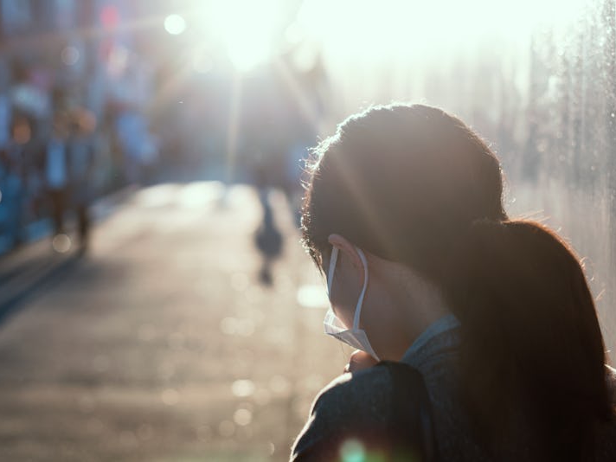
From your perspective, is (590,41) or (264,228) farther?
(264,228)

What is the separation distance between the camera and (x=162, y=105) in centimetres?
6118

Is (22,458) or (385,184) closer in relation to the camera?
(385,184)

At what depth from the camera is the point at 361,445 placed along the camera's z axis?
1.60m

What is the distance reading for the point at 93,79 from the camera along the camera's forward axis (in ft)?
136

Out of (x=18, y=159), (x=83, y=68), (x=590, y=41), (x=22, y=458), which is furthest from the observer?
(x=83, y=68)

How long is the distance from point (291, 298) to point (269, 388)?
13.0 feet

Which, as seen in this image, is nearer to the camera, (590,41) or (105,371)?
(590,41)

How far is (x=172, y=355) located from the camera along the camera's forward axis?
799 cm

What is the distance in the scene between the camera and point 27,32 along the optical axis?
111 feet

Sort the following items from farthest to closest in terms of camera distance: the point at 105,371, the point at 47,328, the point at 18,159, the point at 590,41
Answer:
the point at 18,159 > the point at 47,328 > the point at 105,371 > the point at 590,41

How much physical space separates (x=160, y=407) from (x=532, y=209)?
10.2 ft

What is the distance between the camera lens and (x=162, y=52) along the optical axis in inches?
2274

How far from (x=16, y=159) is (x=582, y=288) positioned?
17.1m

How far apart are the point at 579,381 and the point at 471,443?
20cm

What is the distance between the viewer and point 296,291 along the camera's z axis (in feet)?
37.2

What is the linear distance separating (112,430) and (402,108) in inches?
181

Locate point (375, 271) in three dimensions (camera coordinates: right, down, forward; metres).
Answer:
(0.11, 0.07, 1.79)

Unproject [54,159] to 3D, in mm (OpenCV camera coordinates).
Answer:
(-3767, -1063, 16370)

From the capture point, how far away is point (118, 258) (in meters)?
14.3

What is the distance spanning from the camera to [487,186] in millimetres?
1771

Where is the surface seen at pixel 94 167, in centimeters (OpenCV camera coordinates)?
(-336, -100, 1733)

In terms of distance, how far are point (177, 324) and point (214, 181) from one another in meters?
29.2
